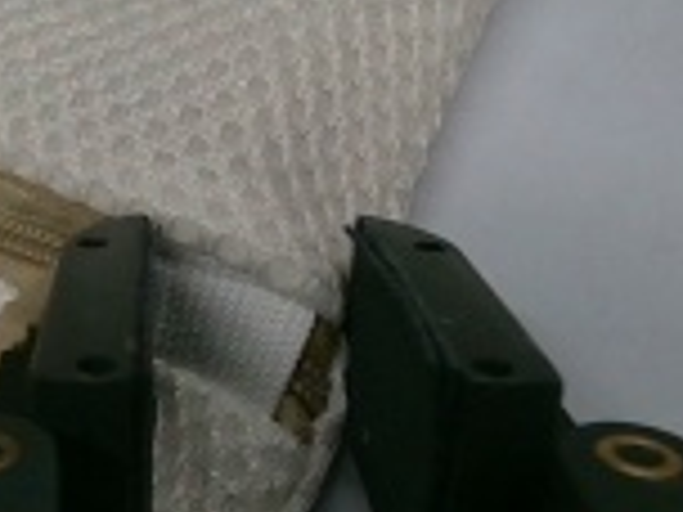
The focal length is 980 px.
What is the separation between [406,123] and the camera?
0.127m

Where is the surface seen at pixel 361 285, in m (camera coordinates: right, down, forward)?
(0.002, 0.003, 0.097)

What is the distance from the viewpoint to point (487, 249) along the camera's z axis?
139mm

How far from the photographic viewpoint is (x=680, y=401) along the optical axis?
133mm

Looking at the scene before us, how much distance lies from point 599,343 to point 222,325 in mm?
58

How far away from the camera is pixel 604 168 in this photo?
0.488 feet

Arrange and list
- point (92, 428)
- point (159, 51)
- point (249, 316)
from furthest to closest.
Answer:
point (159, 51), point (249, 316), point (92, 428)

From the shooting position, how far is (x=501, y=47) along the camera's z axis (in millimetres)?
157

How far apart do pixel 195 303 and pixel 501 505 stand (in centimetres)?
3.9

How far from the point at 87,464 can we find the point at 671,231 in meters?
0.097

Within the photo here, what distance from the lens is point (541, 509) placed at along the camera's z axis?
0.247ft

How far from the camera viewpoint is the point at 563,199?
5.75 inches

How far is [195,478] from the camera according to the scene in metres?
0.094

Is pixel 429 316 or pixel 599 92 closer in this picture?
pixel 429 316

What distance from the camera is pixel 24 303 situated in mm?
103

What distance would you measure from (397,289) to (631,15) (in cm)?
9.1

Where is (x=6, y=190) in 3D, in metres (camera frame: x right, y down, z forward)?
(-0.039, -0.008, 0.110)

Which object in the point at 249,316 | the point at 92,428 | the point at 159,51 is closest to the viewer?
the point at 92,428

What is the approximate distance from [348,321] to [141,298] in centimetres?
2.5

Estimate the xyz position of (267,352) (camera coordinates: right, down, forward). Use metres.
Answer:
(-0.008, 0.010, 0.100)

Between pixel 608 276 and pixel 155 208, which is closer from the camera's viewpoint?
pixel 155 208

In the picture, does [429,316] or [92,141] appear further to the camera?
[92,141]

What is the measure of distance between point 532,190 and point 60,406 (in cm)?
9.0
